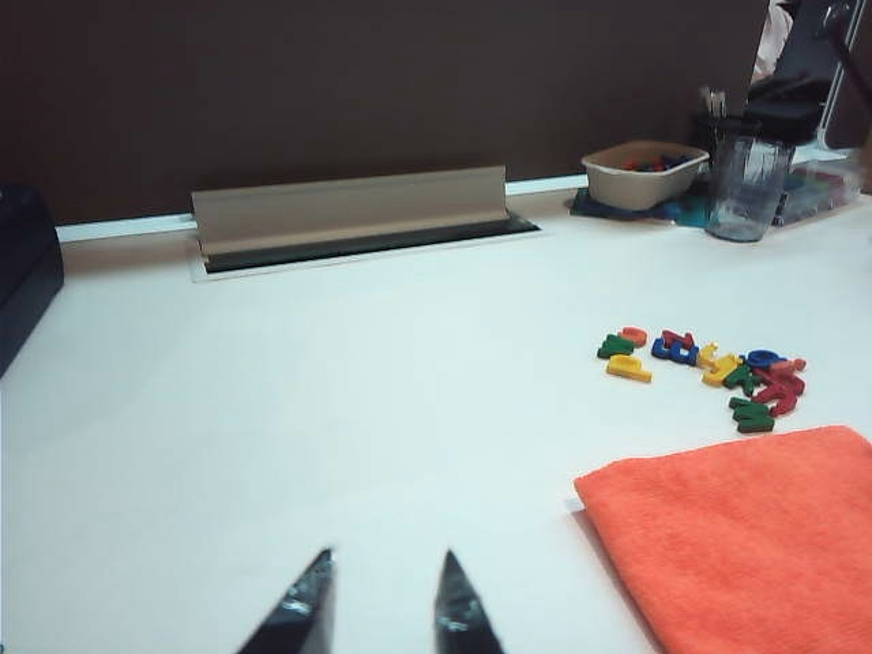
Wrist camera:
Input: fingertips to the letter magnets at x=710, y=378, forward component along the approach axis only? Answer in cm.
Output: Around 30.9 cm.
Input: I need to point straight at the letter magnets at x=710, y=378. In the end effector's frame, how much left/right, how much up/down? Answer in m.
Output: 0.194 m right / 0.167 m down.
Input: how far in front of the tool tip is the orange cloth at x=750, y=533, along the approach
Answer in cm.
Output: Around 15.2 cm.
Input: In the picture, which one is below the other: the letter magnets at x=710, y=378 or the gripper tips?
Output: The gripper tips.
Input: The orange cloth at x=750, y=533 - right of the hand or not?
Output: Yes.
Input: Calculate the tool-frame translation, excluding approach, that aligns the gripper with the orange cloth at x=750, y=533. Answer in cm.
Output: 15.4 cm right / 15.4 cm down.
